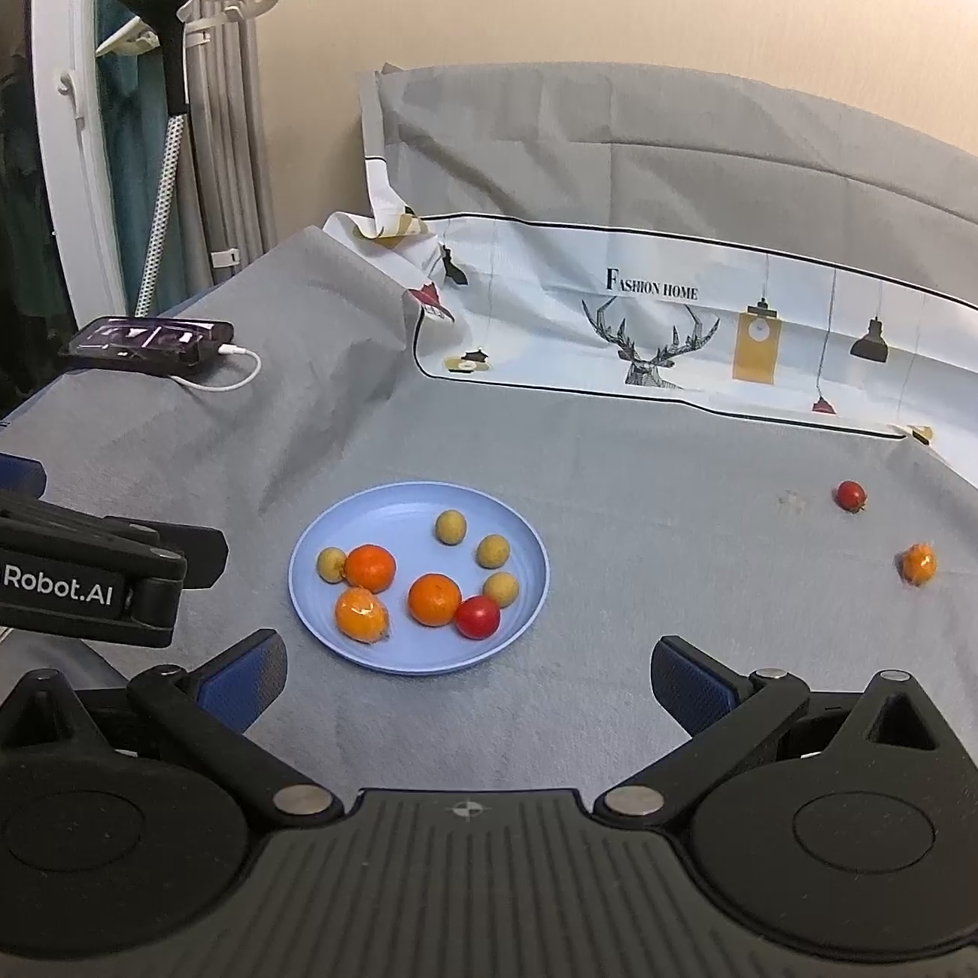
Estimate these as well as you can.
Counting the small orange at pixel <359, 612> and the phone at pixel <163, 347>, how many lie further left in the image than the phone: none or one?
none

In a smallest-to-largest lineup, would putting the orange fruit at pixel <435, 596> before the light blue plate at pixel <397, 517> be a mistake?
no

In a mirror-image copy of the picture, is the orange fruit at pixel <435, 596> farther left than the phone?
yes

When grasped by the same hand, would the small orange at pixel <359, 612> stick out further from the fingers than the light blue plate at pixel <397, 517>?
no

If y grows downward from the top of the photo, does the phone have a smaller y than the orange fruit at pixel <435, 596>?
yes

